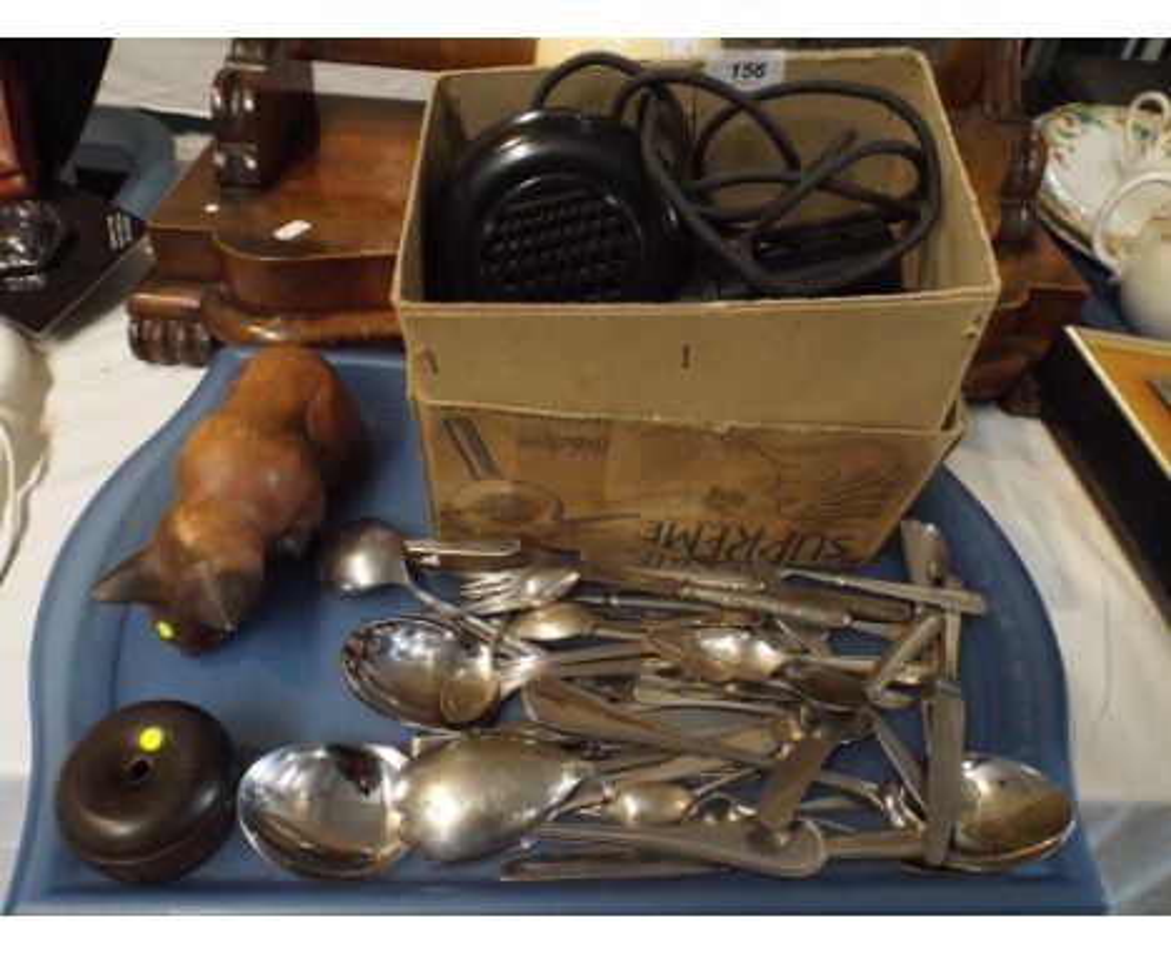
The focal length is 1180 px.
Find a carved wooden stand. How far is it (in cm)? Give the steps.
Pixel: (288, 206)
Edges: (173, 361), (409, 41)
Apparent span = √((409 − 173)² + (361 − 41)²) = 398 px
Actual span ≈ 22.3 cm
Distance from the camera = focal length × actual span / apparent span = 1180 × 22.3 / 398 = 66.1 cm
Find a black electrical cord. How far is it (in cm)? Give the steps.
Pixel: (784, 178)
Edges: (539, 88), (929, 228)
Apparent span = √((929 − 539)² + (228 − 88)²) = 414 px
Actual span ≈ 17.6 cm
Distance from the camera = focal length × actual span / apparent span = 1180 × 17.6 / 414 = 50.2 cm
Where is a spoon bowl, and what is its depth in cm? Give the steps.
Pixel: (481, 794)
Edges: (401, 819), (591, 764)
Apparent span = √((591 − 401)² + (819 − 764)²) = 198 px
Actual span ≈ 8.0 cm
Distance from the camera = focal length × actual span / apparent span = 1180 × 8.0 / 198 = 47.7 cm
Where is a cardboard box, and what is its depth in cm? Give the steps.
Pixel: (714, 336)
Edges: (394, 296), (994, 286)
Apparent span = √((994 − 394)² + (296 − 286)²) = 600 px
Actual span ≈ 23.9 cm
Distance from the camera = focal length × actual span / apparent span = 1180 × 23.9 / 600 = 47.0 cm
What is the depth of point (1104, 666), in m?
0.564
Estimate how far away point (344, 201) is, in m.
0.672
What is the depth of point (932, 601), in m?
0.552
